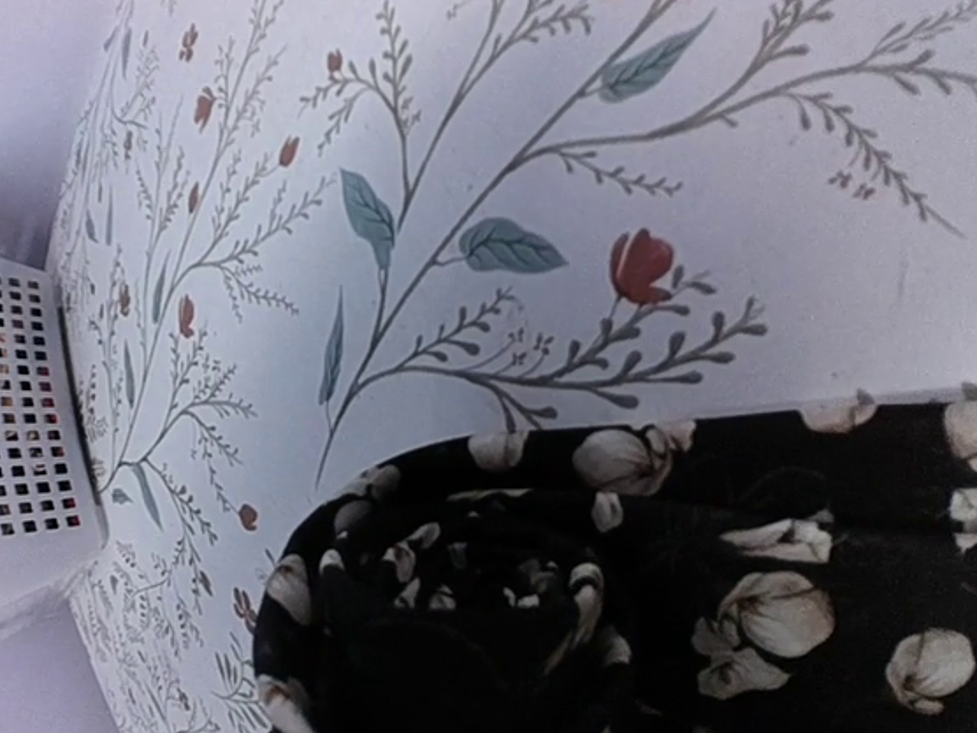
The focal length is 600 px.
* **the white basket @ column 9, row 507 along-axis offset from the fingertips:** 5.0 inches.
* **sideways alignment to the white basket @ column 9, row 507:** 9.4 inches to the left.
